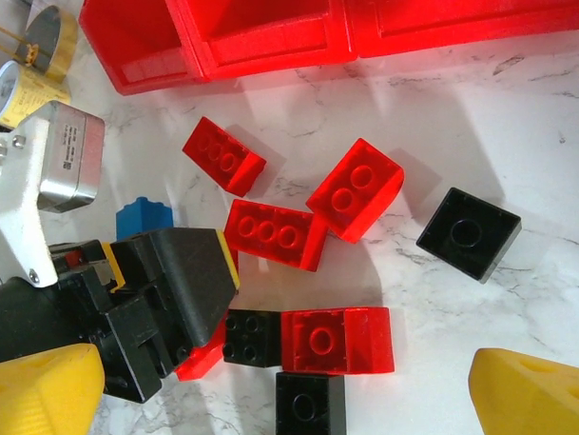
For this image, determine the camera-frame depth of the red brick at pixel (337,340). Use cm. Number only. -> 18.8
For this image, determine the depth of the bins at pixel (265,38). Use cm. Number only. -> 23.7
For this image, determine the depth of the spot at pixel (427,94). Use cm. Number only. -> 21.4
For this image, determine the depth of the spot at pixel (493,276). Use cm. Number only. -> 17.6
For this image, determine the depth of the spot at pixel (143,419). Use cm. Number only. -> 27.3
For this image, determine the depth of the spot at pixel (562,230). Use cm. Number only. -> 16.6
